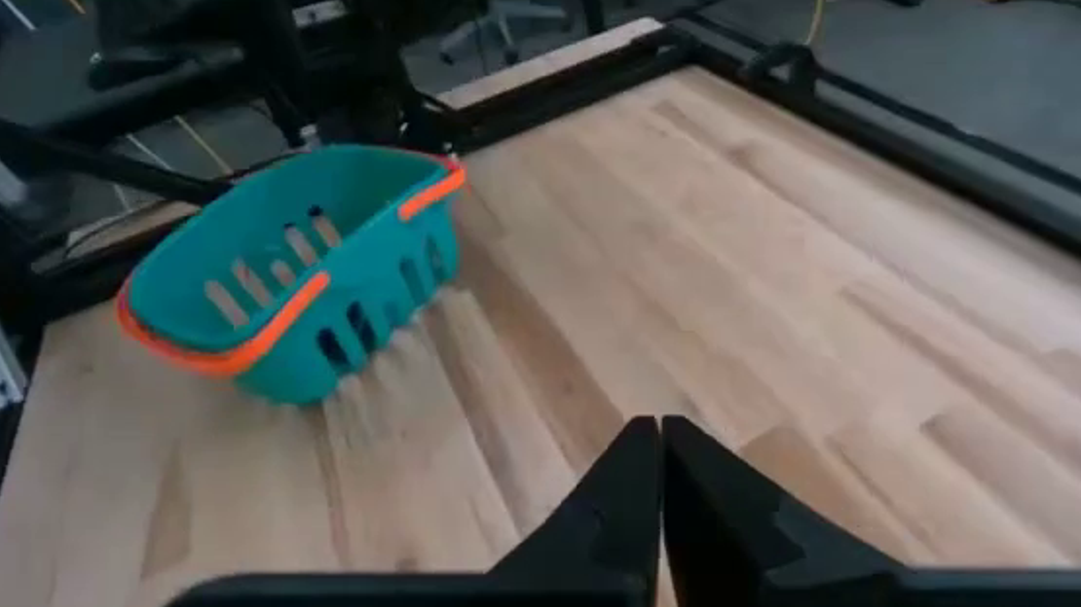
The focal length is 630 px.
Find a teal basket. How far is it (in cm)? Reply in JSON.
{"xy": [277, 255], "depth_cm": 52.7}
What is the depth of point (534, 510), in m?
0.36
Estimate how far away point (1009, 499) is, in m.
0.32
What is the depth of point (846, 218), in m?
0.50
